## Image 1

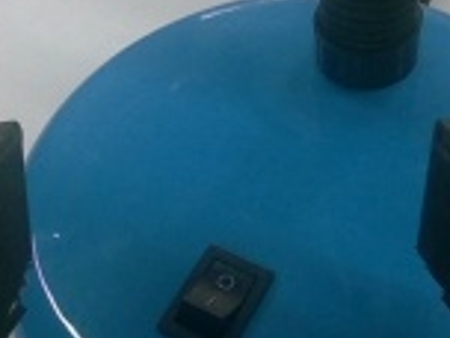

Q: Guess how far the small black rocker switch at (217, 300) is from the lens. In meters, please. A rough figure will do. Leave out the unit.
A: 0.13
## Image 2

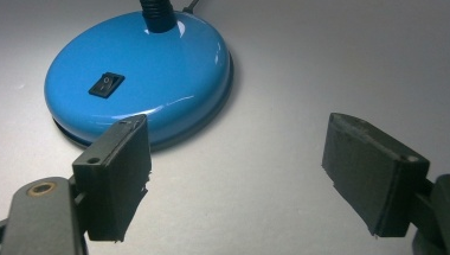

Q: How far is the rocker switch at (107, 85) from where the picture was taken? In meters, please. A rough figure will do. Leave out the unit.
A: 0.17
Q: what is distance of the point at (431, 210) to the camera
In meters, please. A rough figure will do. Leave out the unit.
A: 0.06
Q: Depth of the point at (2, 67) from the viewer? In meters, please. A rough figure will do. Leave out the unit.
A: 0.23
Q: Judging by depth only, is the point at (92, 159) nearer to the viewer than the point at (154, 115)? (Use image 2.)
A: yes
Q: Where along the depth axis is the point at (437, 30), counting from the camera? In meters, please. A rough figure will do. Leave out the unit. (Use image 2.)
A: 0.23
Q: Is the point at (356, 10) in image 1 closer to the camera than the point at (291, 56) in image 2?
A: yes
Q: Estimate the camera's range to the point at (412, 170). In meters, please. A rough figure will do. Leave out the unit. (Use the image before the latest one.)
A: 0.14
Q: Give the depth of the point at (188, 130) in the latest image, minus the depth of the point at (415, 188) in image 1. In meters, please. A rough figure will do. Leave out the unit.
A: 0.03
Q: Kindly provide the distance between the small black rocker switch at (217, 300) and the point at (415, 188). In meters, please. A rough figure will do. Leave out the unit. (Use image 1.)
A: 0.05
